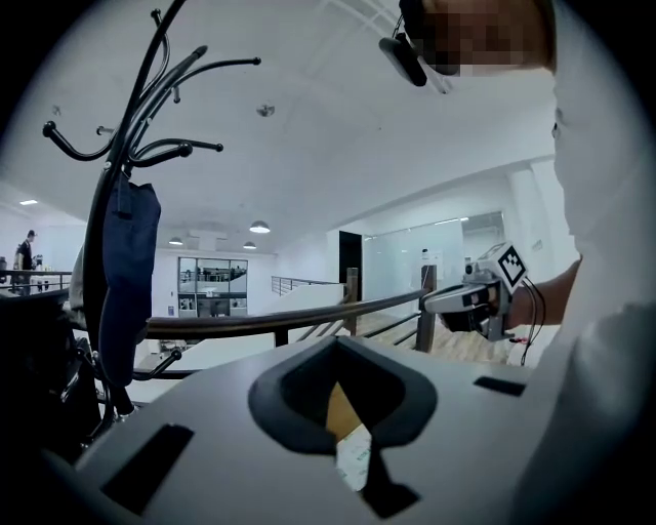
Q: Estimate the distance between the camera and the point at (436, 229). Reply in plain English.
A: The depth is 3.27 metres.
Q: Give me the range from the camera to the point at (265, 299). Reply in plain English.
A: About 6.46 metres.
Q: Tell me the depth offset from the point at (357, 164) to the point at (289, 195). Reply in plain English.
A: The point at (289, 195) is 1.54 metres farther back.
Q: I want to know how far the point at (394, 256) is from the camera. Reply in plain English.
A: Depth: 4.13 metres.
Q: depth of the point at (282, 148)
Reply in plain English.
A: That's 2.52 metres.
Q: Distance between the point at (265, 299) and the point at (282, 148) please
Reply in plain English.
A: The distance is about 5.88 metres.
